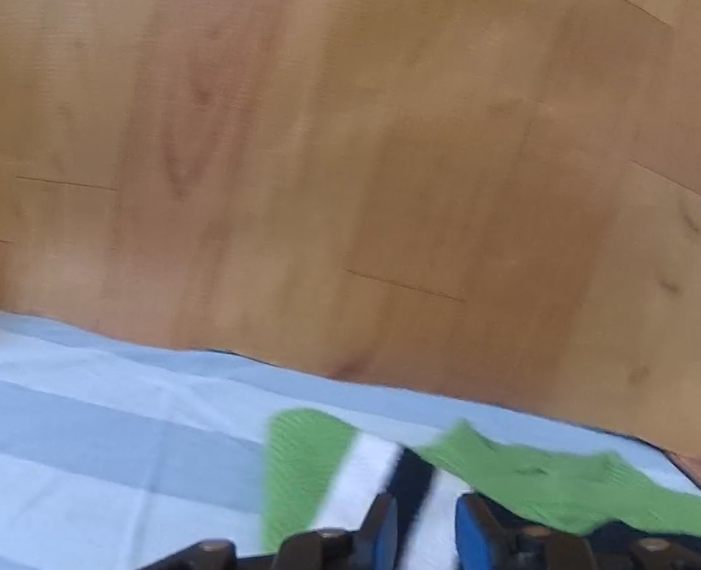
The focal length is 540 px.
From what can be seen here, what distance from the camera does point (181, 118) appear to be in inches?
12.96

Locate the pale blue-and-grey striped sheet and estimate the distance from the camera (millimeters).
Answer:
(27,464), 204 millimeters

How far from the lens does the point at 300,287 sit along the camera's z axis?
36.7 cm

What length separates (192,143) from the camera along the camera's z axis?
33.5 centimetres

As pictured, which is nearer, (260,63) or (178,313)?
(260,63)

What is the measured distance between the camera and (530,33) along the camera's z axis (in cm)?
31.8

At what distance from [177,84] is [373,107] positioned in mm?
128

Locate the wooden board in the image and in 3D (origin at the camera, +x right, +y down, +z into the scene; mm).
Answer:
(349, 143), at (-3, -92, 341)

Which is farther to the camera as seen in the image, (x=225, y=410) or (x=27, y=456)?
(x=225, y=410)

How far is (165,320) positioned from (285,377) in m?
0.095

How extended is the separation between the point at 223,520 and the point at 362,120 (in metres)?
0.248

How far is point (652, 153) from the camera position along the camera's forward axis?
1.131 ft

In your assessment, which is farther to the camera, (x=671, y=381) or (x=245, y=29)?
(x=671, y=381)

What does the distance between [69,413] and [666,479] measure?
1.360ft

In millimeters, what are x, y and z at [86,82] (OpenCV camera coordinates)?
(-180, -142, 313)

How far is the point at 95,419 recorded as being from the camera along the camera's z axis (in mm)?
253

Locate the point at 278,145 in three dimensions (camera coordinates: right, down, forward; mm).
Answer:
(-48, -91, 339)

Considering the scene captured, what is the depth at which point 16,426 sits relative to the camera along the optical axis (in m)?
0.227

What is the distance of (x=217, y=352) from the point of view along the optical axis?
36.5 cm
